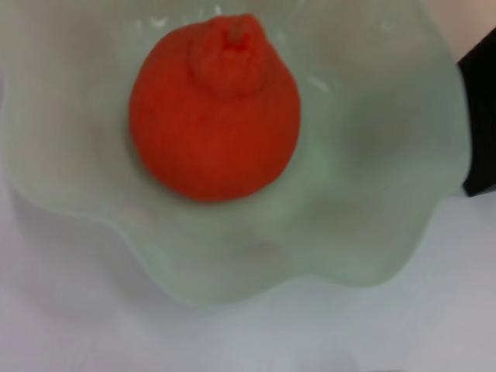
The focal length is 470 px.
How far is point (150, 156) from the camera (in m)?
0.20
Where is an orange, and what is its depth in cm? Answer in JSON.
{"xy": [212, 109], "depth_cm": 18.8}
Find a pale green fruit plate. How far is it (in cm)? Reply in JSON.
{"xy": [372, 232], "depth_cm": 21.0}
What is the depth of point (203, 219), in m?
0.22
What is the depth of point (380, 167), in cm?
24.0
